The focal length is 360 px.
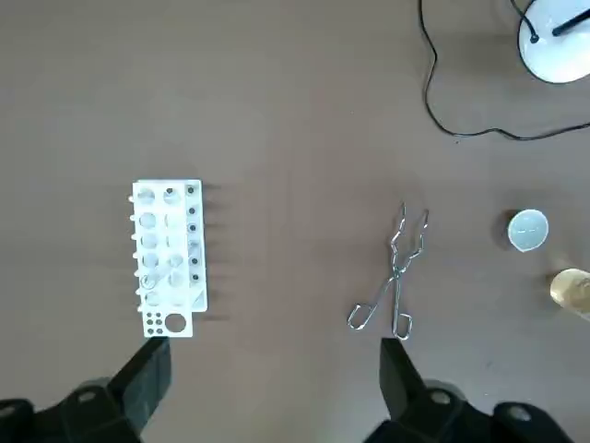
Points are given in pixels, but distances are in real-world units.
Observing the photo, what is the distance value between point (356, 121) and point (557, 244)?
15.68 inches

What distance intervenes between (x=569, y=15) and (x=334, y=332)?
0.599 meters

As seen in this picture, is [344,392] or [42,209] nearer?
[42,209]

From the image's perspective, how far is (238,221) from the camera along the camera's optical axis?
582mm

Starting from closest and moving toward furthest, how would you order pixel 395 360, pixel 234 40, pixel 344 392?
pixel 395 360
pixel 234 40
pixel 344 392

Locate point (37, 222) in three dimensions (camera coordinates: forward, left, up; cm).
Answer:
(57.9, 42.4, 0.6)

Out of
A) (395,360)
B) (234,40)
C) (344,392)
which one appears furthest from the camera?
(344,392)

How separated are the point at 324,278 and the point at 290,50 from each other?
36.2 centimetres

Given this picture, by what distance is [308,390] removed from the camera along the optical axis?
640 millimetres

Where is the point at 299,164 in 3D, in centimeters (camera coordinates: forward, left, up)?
(56.8, -0.4, 9.8)

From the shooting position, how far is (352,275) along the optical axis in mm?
602

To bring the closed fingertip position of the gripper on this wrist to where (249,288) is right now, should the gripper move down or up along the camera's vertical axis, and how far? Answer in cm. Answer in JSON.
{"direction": "down", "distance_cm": 5.3}

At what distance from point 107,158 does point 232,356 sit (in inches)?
15.36

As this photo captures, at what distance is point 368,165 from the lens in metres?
0.570

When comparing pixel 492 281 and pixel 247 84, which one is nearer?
pixel 247 84

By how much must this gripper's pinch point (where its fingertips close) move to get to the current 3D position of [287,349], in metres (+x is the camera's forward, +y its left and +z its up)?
(0.469, 0.008, -0.164)

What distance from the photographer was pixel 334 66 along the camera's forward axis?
542mm

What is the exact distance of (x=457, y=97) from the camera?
552 mm

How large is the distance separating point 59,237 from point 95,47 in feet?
1.000

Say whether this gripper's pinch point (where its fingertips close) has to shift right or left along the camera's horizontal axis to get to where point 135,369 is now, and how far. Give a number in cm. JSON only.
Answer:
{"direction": "left", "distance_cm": 4.3}

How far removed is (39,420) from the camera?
0.095 meters

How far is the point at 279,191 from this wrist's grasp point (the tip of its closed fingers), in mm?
433

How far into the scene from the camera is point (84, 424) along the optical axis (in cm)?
8.3

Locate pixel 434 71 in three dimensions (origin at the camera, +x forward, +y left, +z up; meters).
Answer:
(0.545, -0.212, 0.237)

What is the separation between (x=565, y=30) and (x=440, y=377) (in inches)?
22.64

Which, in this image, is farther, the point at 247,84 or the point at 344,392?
the point at 344,392

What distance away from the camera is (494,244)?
23.44 inches
